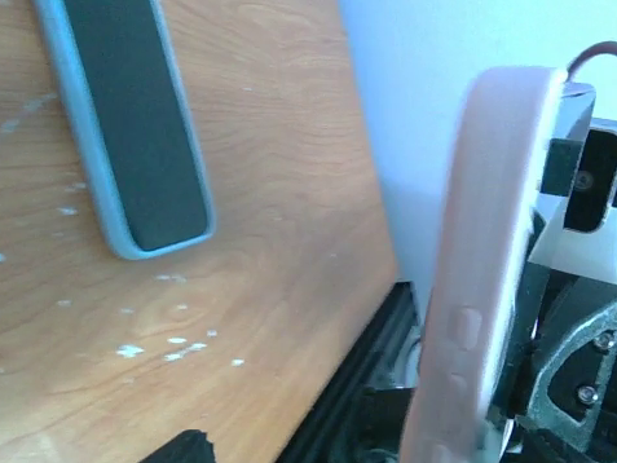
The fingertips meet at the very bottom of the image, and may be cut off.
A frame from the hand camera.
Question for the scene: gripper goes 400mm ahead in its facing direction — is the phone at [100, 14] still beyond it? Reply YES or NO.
NO
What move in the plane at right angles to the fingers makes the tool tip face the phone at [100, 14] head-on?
To center the phone at [100, 14] on the tool axis, the gripper moves 128mm left and 85mm up.
